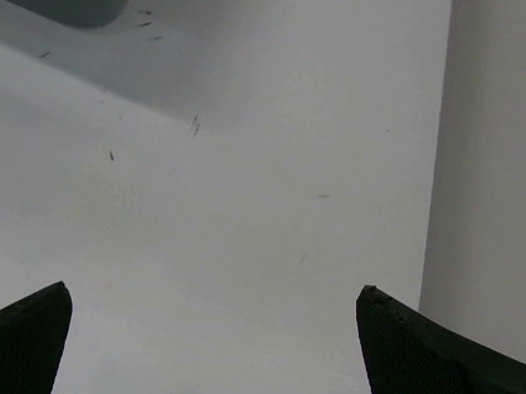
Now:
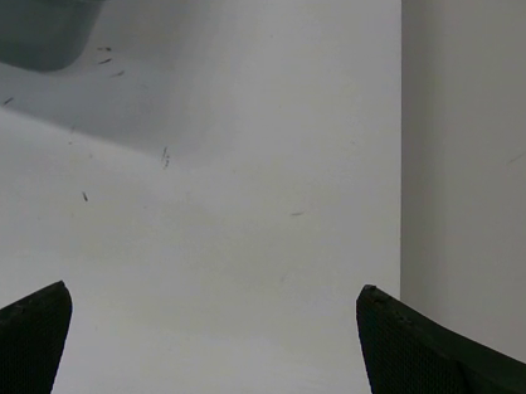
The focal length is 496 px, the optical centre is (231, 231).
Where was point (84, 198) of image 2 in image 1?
[111, 157]
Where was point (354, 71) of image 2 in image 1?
[396, 58]
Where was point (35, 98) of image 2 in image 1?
[72, 54]
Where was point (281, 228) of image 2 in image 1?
[305, 209]
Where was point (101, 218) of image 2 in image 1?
[125, 179]
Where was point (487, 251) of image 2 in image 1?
[517, 253]
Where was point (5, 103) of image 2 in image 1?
[41, 56]
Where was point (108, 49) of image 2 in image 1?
[149, 12]
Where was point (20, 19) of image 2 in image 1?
out of view
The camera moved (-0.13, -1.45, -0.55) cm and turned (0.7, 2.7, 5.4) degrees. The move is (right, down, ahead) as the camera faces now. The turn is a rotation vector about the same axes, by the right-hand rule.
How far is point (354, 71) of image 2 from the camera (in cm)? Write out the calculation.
Same point in image 1: (396, 58)
Lens distortion: small
Corrected for the turn = (396, 58) rotated by (-0.7, -2.7, -5.4) degrees = (353, 54)
Disparity in y = 54 - 71 = -17 px
Pixels from centre = 54 - 231 = -177 px
Depth = (focal length * move down - pixels from centre * move ahead) / disparity = (496 * (-1.45) - (-177) * (-0.55)) / (-17) = (-719.2 - 97.35) / (-17) = -816.55 / (-17) = 48.0 cm
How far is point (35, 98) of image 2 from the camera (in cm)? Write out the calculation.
Same point in image 1: (72, 54)
Lens distortion: small
Corrected for the turn = (72, 54) rotated by (-0.7, -2.7, -5.4) degrees = (31, 75)
Disparity in y = 75 - 98 = -23 px
Pixels from centre = 75 - 231 = -156 px
Depth = (focal length * move down - pixels from centre * move ahead) / disparity = (496 * (-1.45) - (-156) * (-0.55)) / (-23) = (-719.2 - 85.8) / (-23) = -805 / (-23) = 35.0 cm
